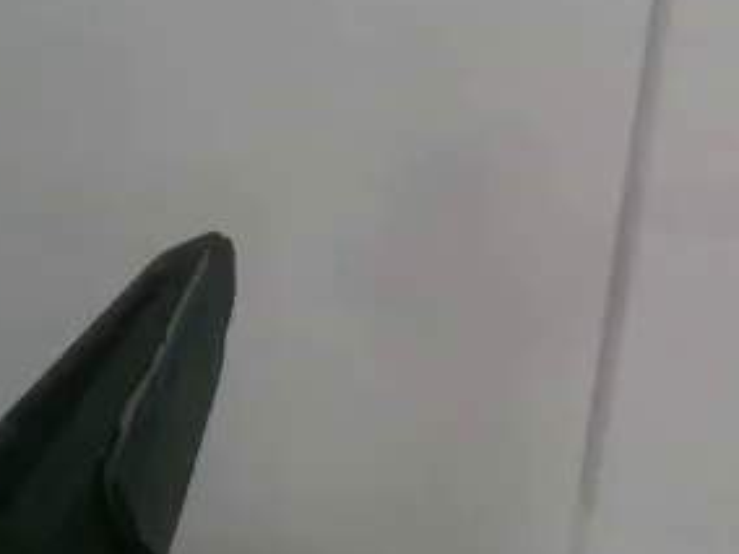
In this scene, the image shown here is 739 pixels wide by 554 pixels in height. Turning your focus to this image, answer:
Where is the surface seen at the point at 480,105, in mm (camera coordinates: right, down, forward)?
(50, -76, 376)

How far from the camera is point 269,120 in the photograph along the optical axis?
0.40 metres

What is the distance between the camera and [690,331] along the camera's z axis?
0.44 metres

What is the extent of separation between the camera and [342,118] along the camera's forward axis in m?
0.39

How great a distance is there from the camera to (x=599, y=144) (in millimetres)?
377

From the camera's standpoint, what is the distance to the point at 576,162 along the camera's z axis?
1.259 feet

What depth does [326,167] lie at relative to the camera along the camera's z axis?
40.7cm

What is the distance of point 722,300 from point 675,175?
81 mm

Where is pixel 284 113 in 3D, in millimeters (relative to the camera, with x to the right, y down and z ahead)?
(-36, -74, 396)

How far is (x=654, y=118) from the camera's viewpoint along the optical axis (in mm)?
365

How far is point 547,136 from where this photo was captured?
0.38 meters

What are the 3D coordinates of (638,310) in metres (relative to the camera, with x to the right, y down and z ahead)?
(0.141, 0.018, 0.431)

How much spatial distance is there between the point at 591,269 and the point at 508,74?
11.2 centimetres

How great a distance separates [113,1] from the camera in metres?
0.37
